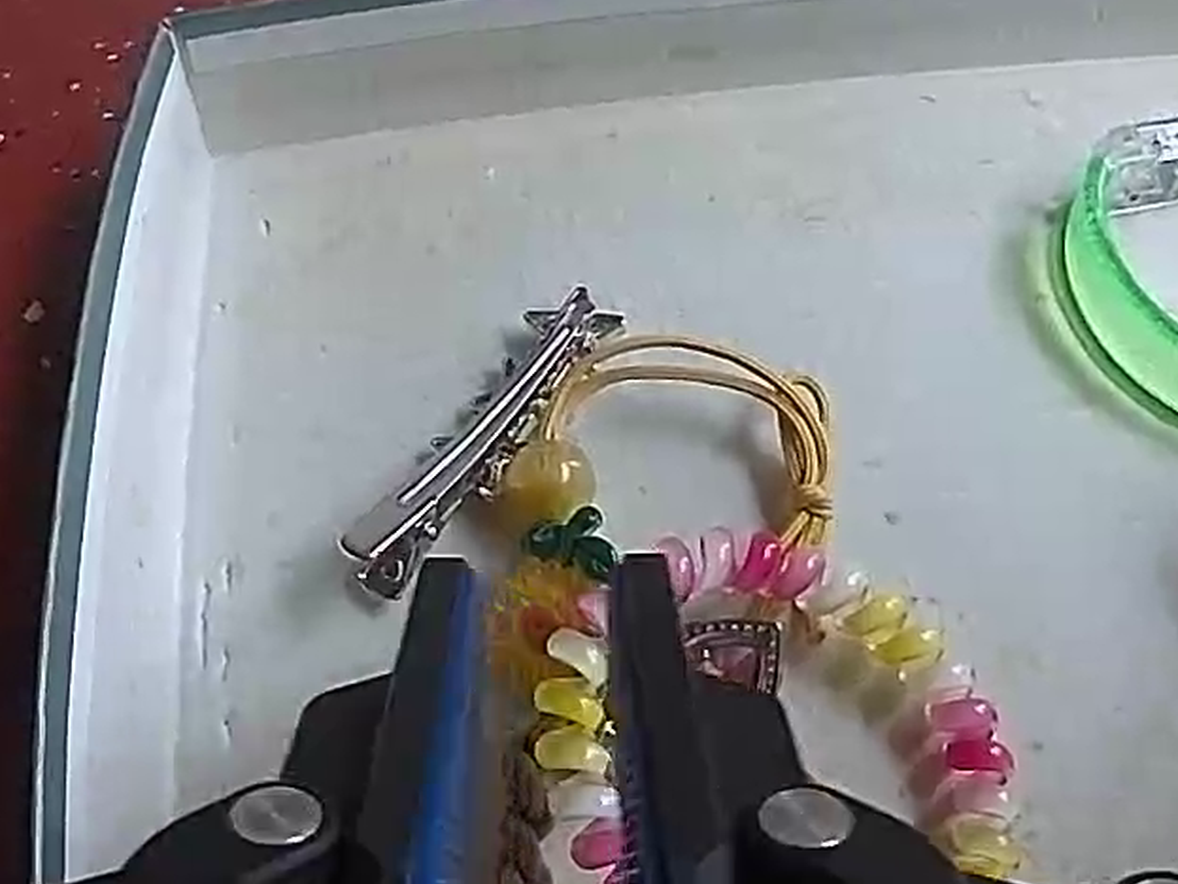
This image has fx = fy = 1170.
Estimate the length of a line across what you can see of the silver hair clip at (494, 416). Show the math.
True span: about 6.1 cm
Endpoints: (357, 582), (592, 300)
Span in the image = sqrt((592 - 357)^2 + (582 - 300)^2) = 367 px
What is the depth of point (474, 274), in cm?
21.4
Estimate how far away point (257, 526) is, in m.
0.18
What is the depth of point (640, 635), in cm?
10.2
